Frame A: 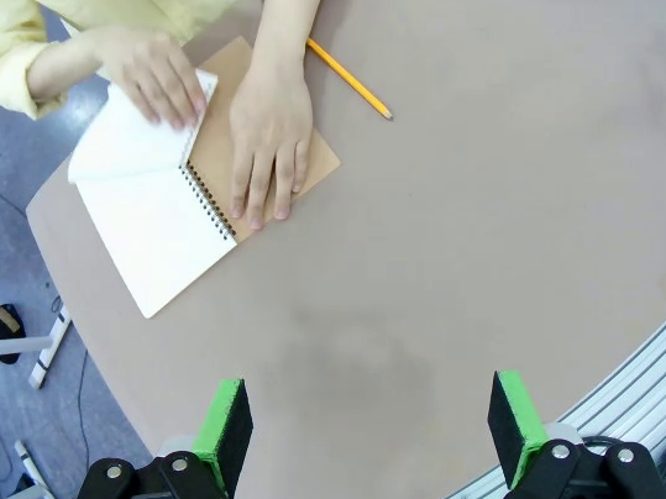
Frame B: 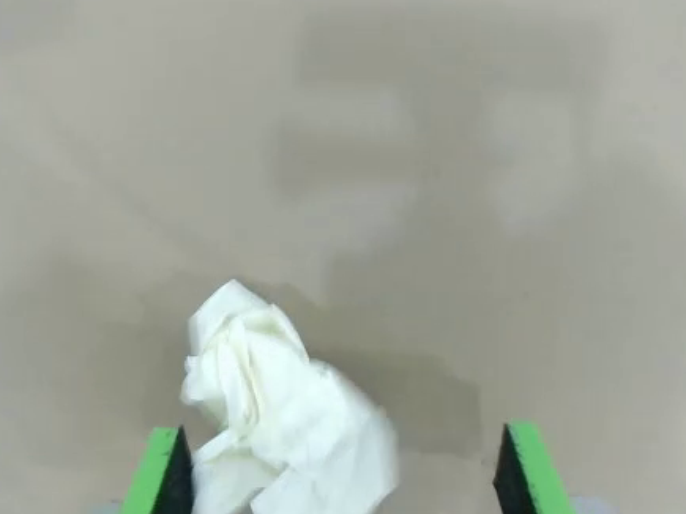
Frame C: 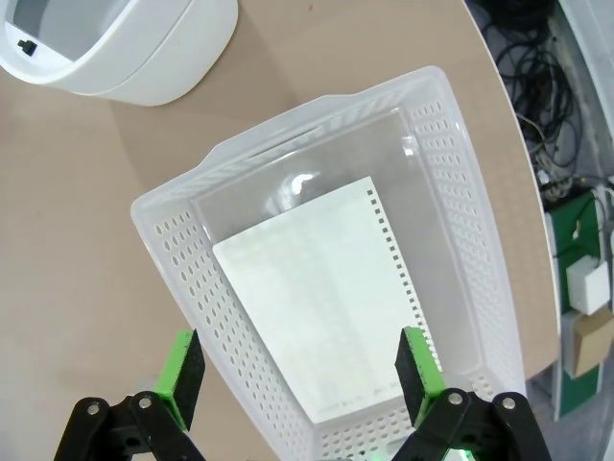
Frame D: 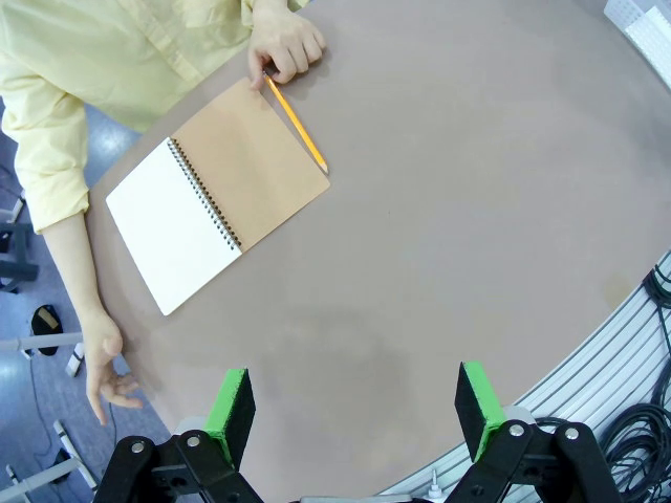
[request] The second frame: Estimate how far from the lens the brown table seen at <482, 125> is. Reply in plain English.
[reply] I'd estimate 14.1 cm.
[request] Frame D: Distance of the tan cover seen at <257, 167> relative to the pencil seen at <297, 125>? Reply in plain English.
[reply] Approximately 7.3 cm.
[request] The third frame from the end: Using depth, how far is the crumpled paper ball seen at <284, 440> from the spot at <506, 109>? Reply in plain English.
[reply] I get 9.8 cm.
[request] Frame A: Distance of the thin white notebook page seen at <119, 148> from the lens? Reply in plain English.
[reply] About 48.5 cm.
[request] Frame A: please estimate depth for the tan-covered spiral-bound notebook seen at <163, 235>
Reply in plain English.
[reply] Roughly 48.0 cm from the viewpoint.
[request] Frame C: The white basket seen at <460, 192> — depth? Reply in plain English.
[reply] Its depth is about 22.5 cm.
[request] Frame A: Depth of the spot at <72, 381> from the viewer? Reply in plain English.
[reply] 148.5 cm from the camera.
